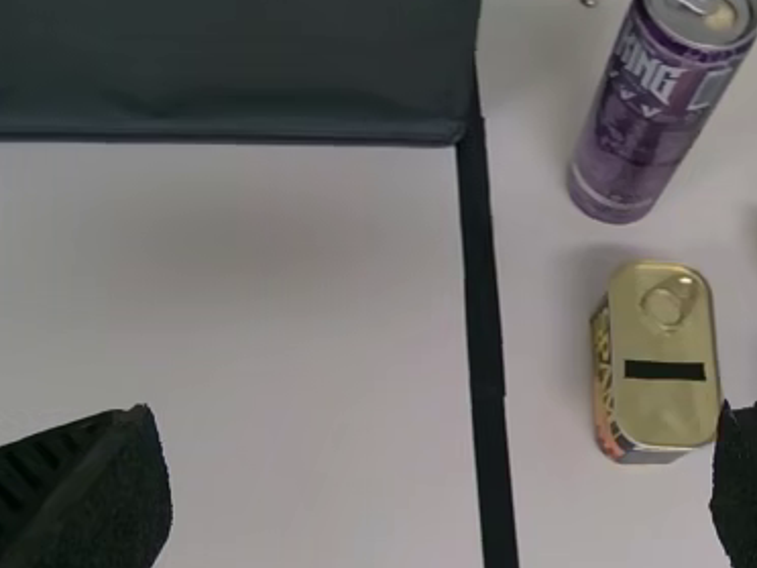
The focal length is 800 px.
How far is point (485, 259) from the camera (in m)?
0.459
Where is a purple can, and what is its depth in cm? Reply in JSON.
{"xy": [688, 31], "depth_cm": 33.8}
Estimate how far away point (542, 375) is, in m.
0.441
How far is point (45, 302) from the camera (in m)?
0.417
